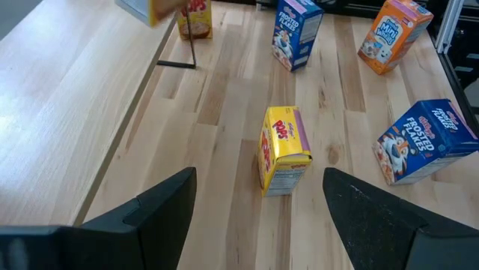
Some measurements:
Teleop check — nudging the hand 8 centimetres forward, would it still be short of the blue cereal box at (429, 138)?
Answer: yes
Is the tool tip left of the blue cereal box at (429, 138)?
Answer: yes
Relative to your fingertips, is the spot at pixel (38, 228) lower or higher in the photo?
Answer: lower
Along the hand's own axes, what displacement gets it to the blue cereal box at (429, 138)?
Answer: 22.2 centimetres right, 4.7 centimetres down and 18.2 centimetres forward
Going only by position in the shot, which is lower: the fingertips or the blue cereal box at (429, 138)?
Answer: the fingertips
